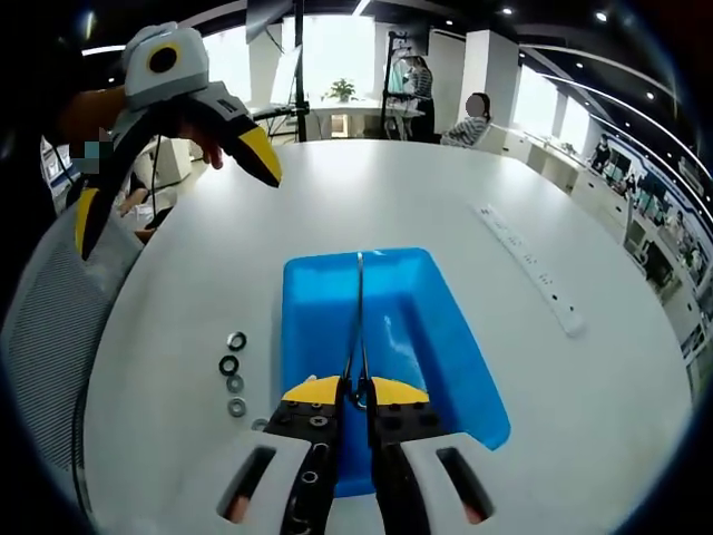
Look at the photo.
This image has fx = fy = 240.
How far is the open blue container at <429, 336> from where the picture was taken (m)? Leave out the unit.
0.186
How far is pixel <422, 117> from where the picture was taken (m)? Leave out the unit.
1.910
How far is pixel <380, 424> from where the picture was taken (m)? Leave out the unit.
0.068
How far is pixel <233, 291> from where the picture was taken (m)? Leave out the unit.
0.224
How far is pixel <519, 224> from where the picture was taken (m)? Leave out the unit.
0.351
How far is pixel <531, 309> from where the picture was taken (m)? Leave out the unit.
0.217
